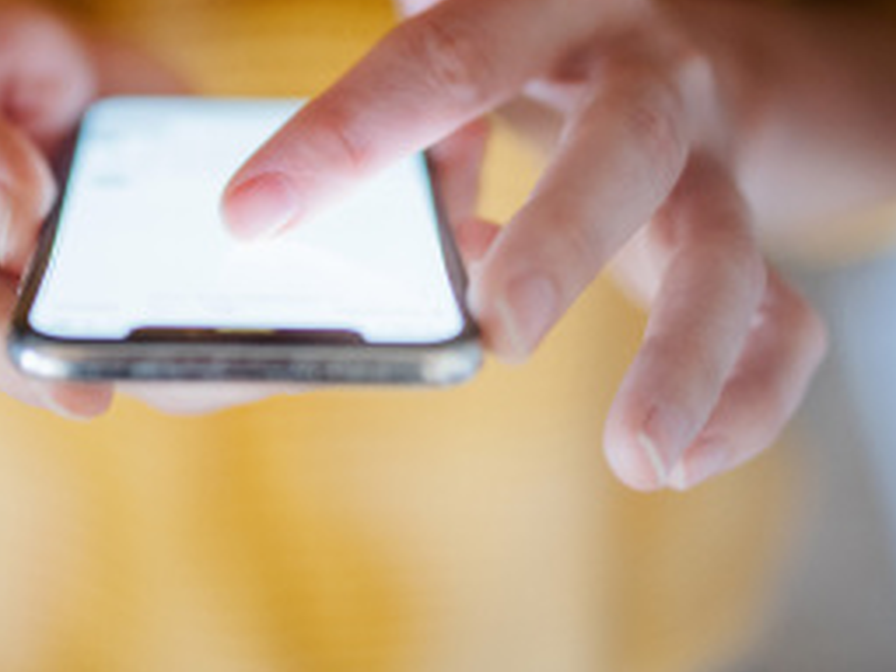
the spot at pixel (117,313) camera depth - 24 centimetres.
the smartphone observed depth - 25 centimetres.
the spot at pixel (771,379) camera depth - 25 centimetres.
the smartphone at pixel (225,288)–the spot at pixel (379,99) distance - 4 centimetres.
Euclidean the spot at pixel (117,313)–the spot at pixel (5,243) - 3 centimetres.
